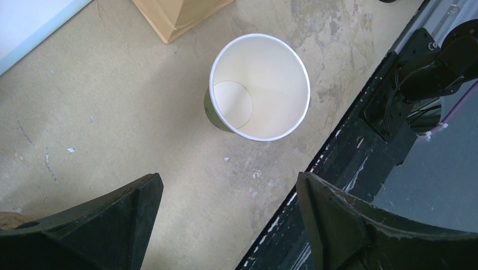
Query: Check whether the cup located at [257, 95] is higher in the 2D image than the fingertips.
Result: yes
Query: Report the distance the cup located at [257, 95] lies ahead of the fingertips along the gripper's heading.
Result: roughly 15.7 cm
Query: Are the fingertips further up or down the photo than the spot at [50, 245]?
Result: up
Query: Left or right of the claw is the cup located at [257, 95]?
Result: right
